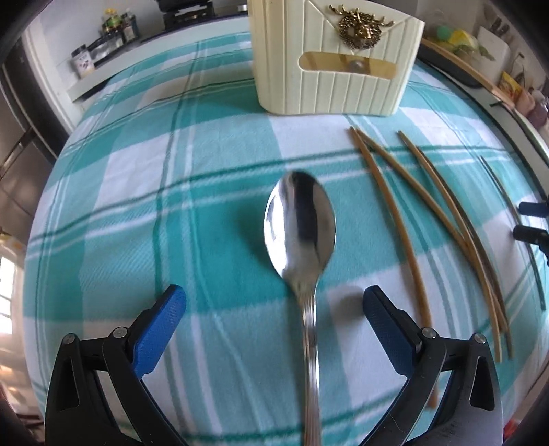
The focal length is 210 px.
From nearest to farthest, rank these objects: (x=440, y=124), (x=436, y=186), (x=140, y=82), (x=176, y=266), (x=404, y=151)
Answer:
(x=176, y=266), (x=436, y=186), (x=404, y=151), (x=440, y=124), (x=140, y=82)

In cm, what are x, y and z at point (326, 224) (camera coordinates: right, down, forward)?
(3.0, -0.2, 11.9)

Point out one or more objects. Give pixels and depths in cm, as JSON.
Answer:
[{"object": "cream ribbed plastic utensil holder", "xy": [336, 61], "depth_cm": 13.4}, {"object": "shiny steel spoon", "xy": [302, 233], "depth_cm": 11.8}]

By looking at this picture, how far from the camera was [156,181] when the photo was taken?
152 mm

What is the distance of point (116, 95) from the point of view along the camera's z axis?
0.271m

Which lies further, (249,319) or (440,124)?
(440,124)

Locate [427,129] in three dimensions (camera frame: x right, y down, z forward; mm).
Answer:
(185, -118, 184)

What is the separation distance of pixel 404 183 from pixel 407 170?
18 millimetres

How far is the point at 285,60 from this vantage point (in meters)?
0.132

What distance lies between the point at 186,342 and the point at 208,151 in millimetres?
143

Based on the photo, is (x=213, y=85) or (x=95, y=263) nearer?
(x=95, y=263)

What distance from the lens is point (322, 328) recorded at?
102 millimetres

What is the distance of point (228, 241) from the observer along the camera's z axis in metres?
0.127

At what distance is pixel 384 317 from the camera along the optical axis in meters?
0.081

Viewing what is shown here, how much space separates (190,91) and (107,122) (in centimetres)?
14.4

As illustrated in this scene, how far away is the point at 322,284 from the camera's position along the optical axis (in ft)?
0.372

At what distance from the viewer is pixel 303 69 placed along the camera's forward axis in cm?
14.1

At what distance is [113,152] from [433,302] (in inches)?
12.71
